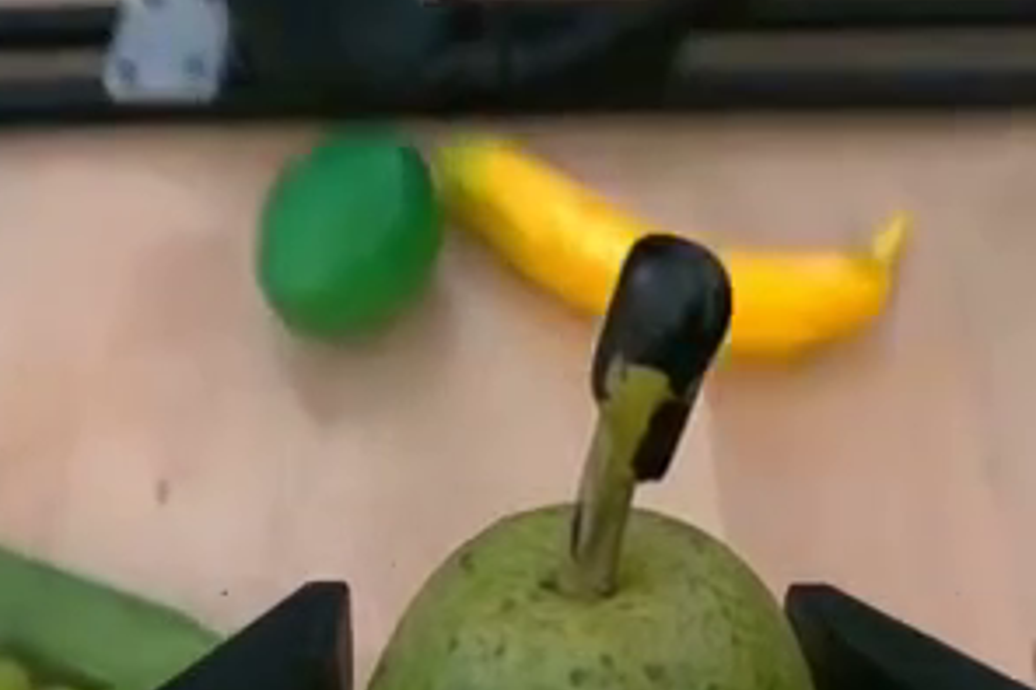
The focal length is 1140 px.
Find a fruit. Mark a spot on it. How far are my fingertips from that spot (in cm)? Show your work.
Where the fingertips would meet: at (565, 649), depth ≈ 11.0 cm
Fruit: at (348, 225), depth ≈ 40.2 cm
Forward = object depth - fingertip depth = 40.2 - 11.0 = 29.2 cm
Right of the fingertips ≈ -5.0 cm
Down from the fingertips ≈ -9.9 cm
Distance = √(forward² + right² + down²) = √(29.2² + (-5.0)² + (-9.9)²) = 31.2 cm
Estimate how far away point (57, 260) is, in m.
0.476
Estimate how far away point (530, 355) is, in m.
0.435
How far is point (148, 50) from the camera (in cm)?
51.1
